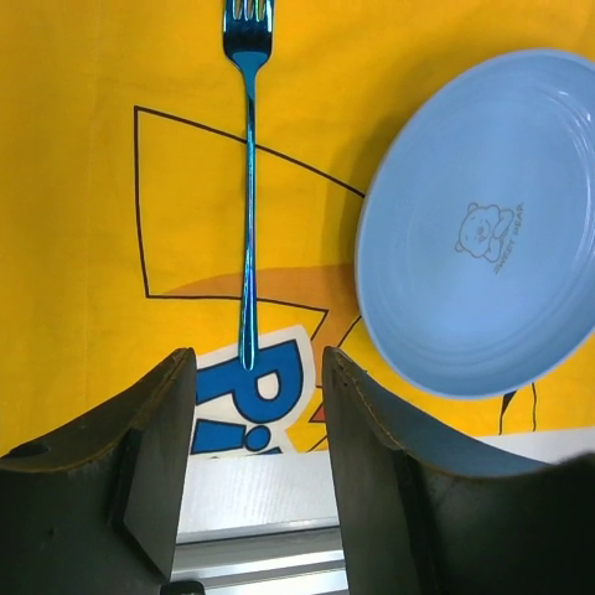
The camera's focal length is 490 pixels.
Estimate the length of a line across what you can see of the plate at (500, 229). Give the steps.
True size ≈ 19.6 cm
Opposite edges: (411, 383), (593, 64)
Size in pixels = √((593 - 411)² + (383 - 64)²) = 367 px
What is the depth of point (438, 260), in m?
0.289
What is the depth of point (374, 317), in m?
0.268
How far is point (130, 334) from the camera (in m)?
0.253
